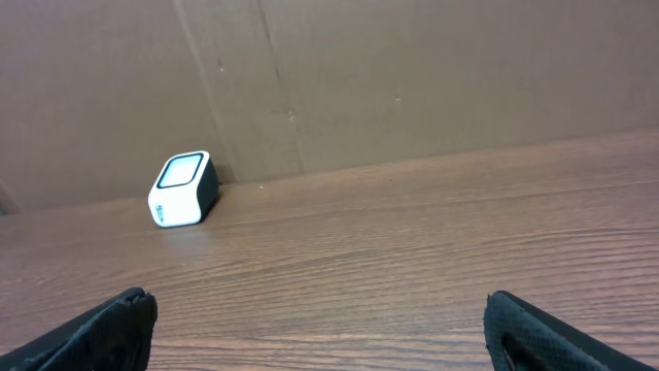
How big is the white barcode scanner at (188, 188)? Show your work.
Actual size ≈ 12.2 cm
Endpoints: (148, 196), (219, 182)
Size in pixels = √((219 − 148)² + (196 − 182)²) = 72 px
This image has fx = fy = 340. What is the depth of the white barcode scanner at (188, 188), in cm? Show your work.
Depth = focal length × actual size ÷ size in pixels = 340 × 12.2 ÷ 72 = 57.6 cm
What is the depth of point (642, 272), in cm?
29.6
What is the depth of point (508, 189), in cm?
46.0
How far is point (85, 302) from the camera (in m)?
0.43
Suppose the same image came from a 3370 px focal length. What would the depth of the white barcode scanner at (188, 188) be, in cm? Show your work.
Depth = focal length × actual size ÷ size in pixels = 3370 × 12.2 ÷ 72 = 571.0 cm
